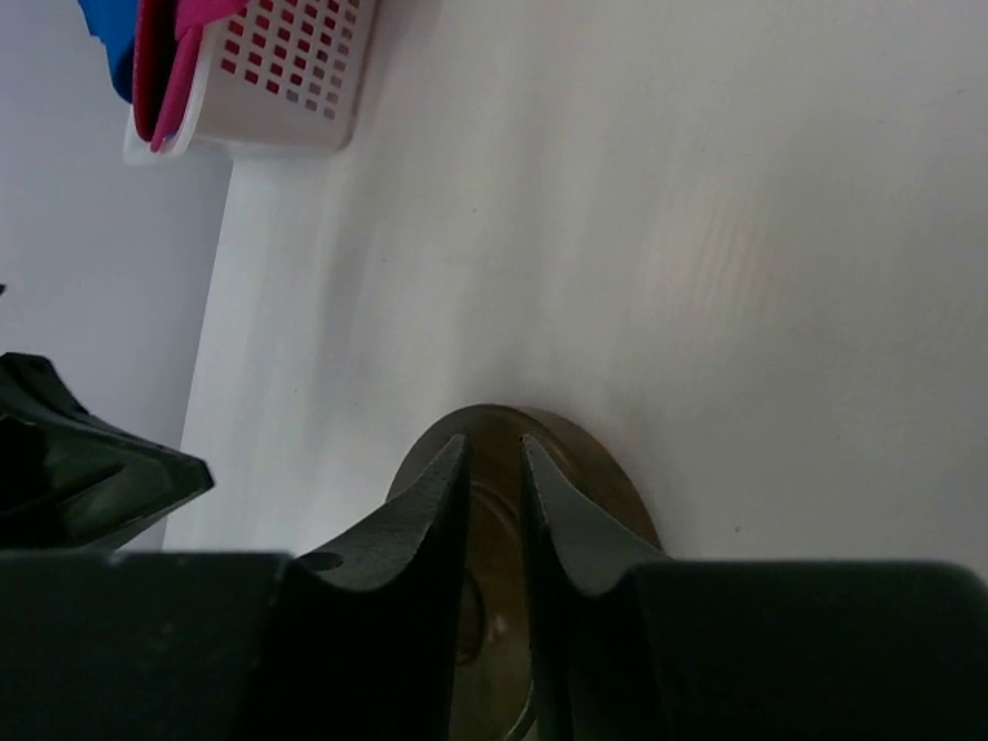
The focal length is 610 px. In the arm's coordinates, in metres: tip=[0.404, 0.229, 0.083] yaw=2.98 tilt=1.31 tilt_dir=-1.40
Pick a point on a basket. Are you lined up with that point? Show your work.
Basket: at (295, 79)
Going straight down, the gripper lands at: (664, 463)
Offset right in the image: about -0.204 m
Offset up in the image: about 0.253 m
Image right, in the arm's axes = (cos(yaw), sin(yaw)) = (cos(2.98), sin(2.98)) = (-0.987, 0.161)
Image up, in the arm's axes = (-sin(yaw), cos(yaw)) = (-0.161, -0.987)
Move = offset right * image right + offset up * image up = -0.204 * (-0.987, 0.161) + 0.253 * (-0.161, -0.987) = (0.161, -0.283) m
Target = tip + move = (0.404, 0.229) + (0.161, -0.283) = (0.565, -0.054) m
Length of the move = sqrt(0.161^2 + (-0.283)^2) = 0.326 m
Lined up (within 0.02 m)? 0.326 >= 0.02, so no
